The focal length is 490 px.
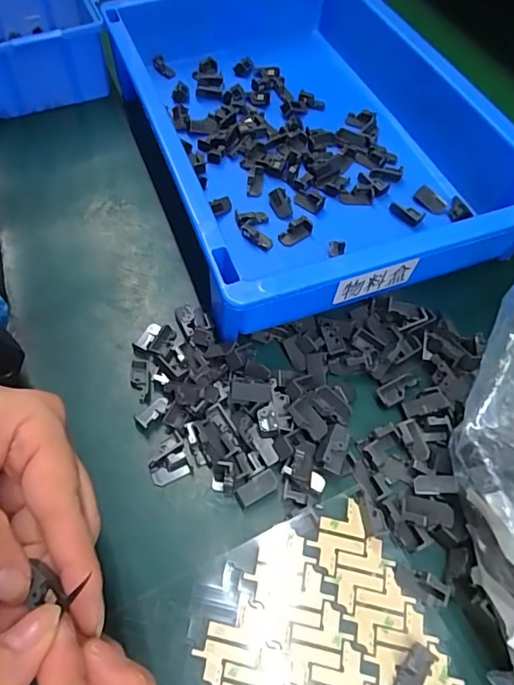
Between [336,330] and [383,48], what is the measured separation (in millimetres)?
244

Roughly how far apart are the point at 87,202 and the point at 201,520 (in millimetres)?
240

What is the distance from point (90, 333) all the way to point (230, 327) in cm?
8.8

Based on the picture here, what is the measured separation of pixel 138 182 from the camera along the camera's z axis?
0.370 meters

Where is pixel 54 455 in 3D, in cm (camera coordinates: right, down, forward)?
(-7.3, 4.1, 17.4)

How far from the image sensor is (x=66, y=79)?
1.252ft

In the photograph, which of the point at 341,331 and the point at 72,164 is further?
the point at 72,164

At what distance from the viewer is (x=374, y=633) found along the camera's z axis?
9.27 inches

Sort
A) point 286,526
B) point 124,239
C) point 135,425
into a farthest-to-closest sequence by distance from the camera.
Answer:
point 124,239
point 135,425
point 286,526

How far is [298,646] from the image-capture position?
9.04 inches

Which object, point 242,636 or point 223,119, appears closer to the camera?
point 242,636

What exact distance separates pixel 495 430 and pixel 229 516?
0.130m

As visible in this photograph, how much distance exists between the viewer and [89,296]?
1.017 feet

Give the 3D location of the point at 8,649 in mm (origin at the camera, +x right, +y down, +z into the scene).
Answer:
(-74, 91, 146)

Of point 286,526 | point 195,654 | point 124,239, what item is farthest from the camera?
point 124,239

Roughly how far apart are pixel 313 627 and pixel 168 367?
14.5 centimetres

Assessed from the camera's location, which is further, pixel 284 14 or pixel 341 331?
pixel 284 14

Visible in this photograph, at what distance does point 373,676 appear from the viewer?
0.228 metres

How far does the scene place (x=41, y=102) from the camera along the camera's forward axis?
0.386 m

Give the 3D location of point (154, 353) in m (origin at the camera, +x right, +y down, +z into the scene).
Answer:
(-0.061, 0.006, 0.286)

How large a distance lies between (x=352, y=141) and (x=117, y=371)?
239 millimetres

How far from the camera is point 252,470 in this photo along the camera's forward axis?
0.845 feet

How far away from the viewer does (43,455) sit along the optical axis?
172mm
